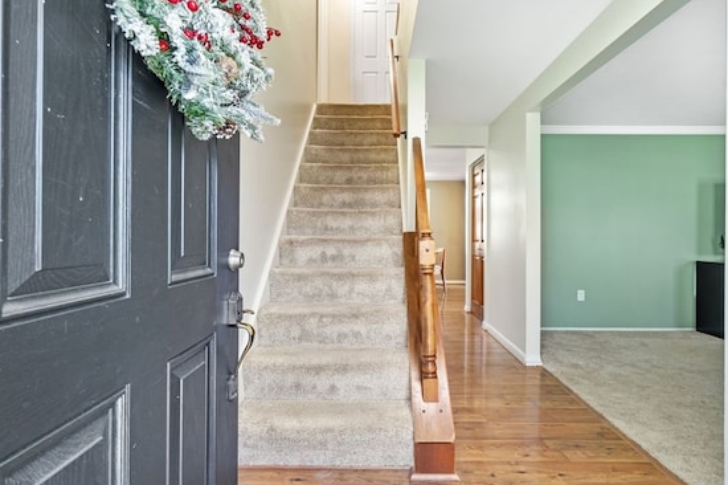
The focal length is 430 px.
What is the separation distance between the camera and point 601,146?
4916mm

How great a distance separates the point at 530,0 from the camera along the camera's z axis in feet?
7.31

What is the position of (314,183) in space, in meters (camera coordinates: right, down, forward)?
(-0.39, -0.47, 3.48)

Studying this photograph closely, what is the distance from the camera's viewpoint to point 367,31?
546 centimetres

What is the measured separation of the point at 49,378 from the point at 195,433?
43 centimetres

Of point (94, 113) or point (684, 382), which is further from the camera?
point (684, 382)

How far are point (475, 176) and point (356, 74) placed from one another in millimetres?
2174

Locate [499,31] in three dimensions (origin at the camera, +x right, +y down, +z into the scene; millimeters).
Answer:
(818, -1267, 2567)

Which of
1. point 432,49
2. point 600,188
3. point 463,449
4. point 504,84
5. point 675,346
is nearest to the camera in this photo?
point 463,449

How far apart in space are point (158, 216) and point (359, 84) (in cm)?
519

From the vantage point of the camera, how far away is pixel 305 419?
197 centimetres

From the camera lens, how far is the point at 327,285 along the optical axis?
2638mm

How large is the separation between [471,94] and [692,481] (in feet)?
10.1

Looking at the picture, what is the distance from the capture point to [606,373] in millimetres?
3369

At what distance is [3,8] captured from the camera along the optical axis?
44 centimetres

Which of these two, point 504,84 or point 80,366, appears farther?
point 504,84

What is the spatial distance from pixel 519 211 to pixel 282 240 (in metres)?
2.19

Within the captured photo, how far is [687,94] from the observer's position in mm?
3841

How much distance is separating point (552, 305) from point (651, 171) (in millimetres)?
1946

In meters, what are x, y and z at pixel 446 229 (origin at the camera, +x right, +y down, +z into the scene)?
(1.98, -0.30, 10.22)

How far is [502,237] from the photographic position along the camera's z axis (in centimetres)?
447

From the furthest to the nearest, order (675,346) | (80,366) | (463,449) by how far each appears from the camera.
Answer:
1. (675,346)
2. (463,449)
3. (80,366)

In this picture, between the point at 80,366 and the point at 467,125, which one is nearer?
the point at 80,366
